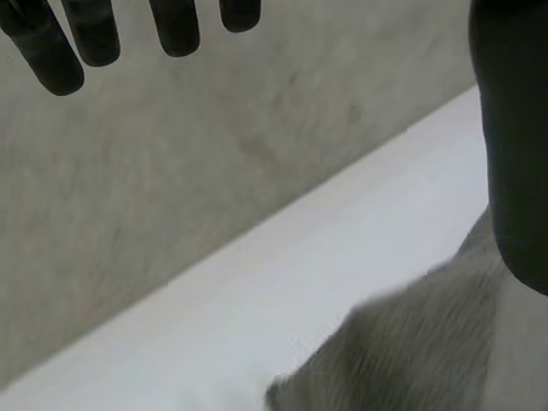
Now determine: the spot at pixel (321, 305) or the spot at pixel (122, 331), which is farther from the camera?
the spot at pixel (122, 331)
depth of the spot at pixel (477, 112)
I need it in mm.
724 mm
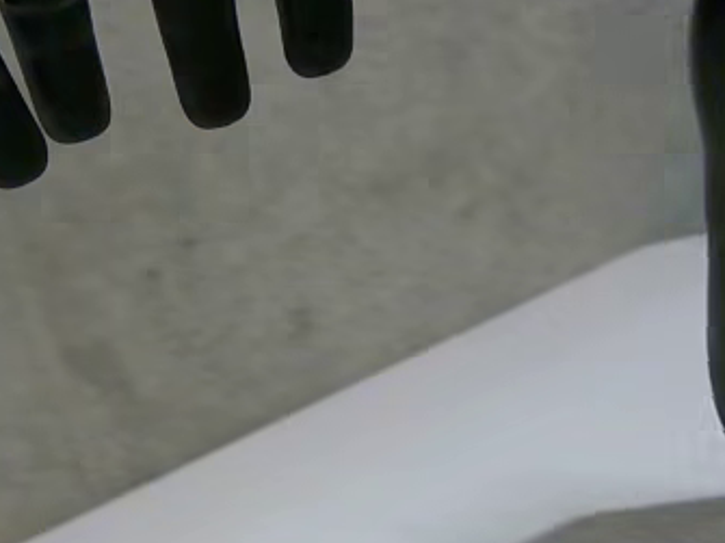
depth of the spot at pixel (429, 371)
I need it in mm.
672 mm
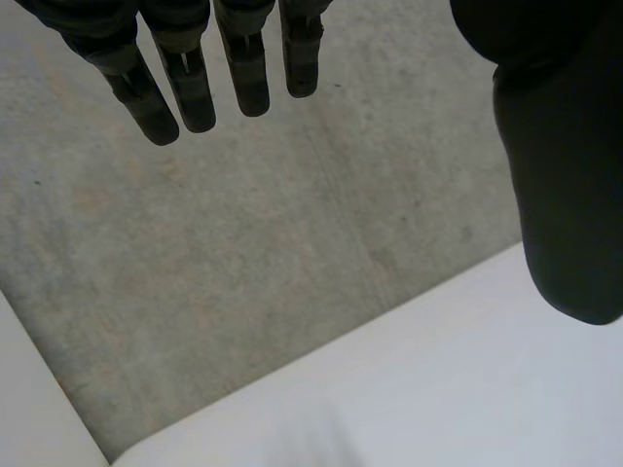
depth of the spot at pixel (341, 50)
I need it in mm.
671 mm
